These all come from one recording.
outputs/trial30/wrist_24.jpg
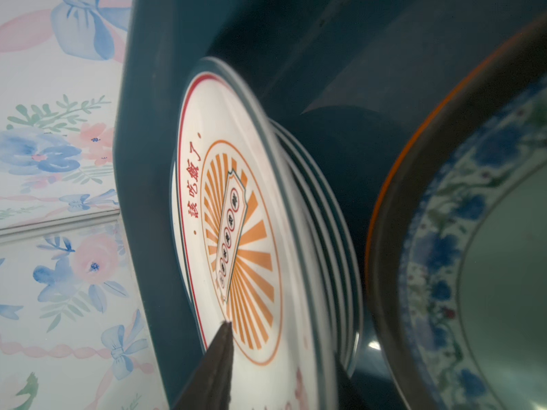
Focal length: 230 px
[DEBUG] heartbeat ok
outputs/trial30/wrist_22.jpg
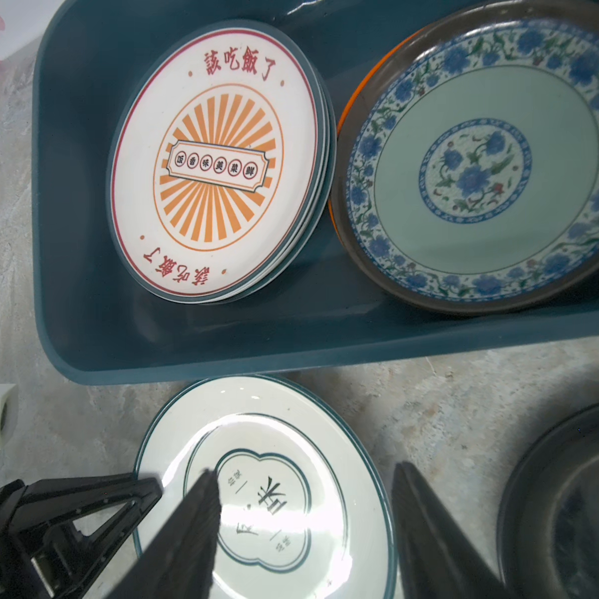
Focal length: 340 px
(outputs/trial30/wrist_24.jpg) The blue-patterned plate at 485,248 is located 80 millimeters from the end effector's fingertips.
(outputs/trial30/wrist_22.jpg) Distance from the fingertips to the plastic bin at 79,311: 216 millimeters.
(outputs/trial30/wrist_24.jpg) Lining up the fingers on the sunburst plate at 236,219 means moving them 17 millimeters left and 24 millimeters up.
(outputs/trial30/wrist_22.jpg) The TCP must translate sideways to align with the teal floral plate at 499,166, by 104 millimeters right.
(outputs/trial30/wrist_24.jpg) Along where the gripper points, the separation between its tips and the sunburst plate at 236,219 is 47 millimeters.
